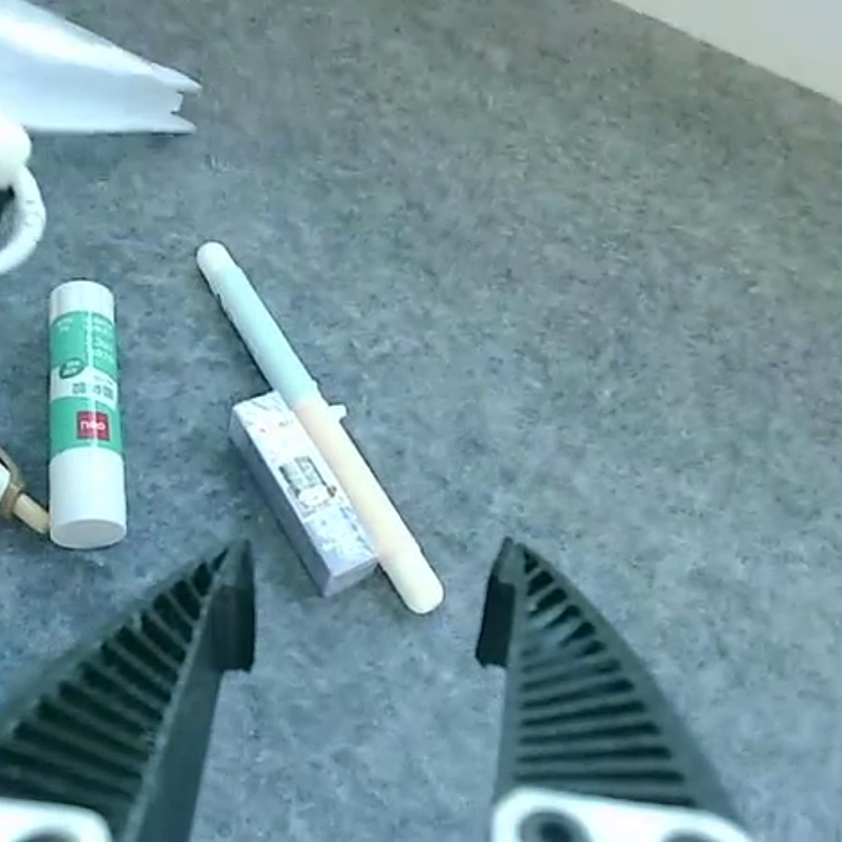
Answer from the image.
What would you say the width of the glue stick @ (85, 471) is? Around 1.9 centimeters.
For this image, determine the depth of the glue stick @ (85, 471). Around 21.5 centimeters.
